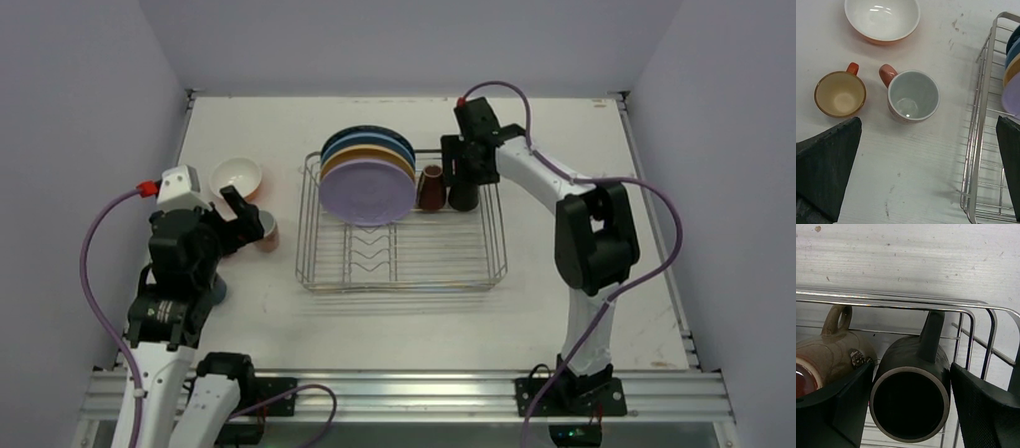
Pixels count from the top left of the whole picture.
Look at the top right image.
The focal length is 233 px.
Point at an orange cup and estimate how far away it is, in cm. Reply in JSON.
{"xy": [841, 94], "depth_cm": 35.1}
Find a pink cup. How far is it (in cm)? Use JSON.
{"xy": [913, 96], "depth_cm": 36.8}
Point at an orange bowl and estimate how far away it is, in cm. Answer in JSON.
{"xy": [883, 9], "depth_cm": 40.0}
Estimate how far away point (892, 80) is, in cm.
29.6
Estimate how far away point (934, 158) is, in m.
0.368
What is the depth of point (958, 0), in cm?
47.5
